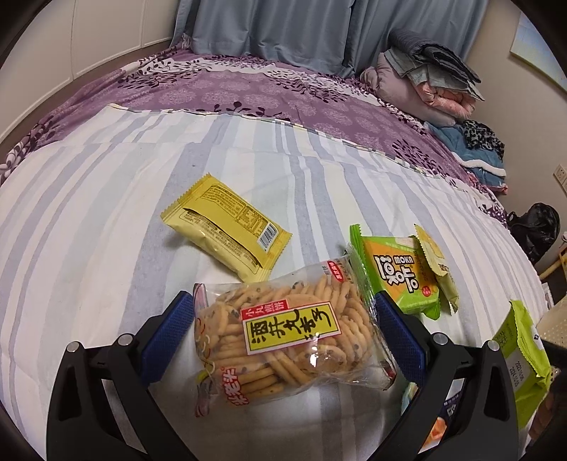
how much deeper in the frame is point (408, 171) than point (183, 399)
388mm
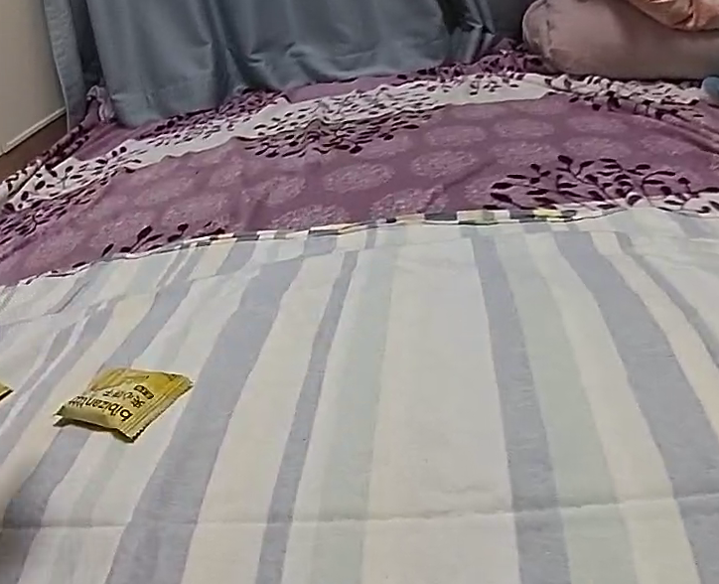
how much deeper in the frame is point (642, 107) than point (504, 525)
743mm
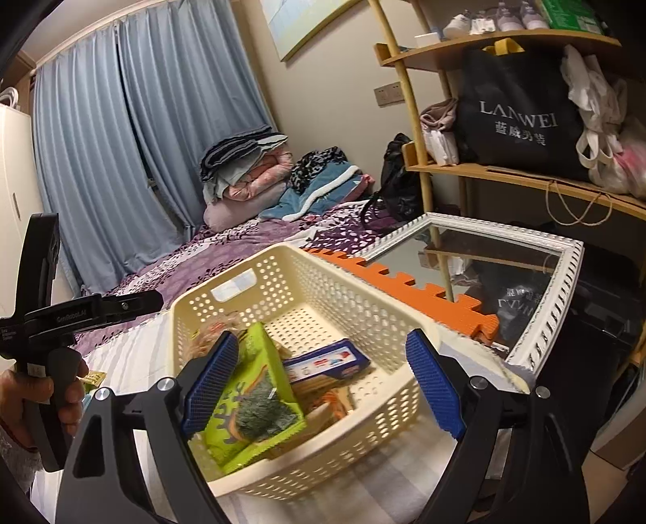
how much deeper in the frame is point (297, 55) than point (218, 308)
765mm
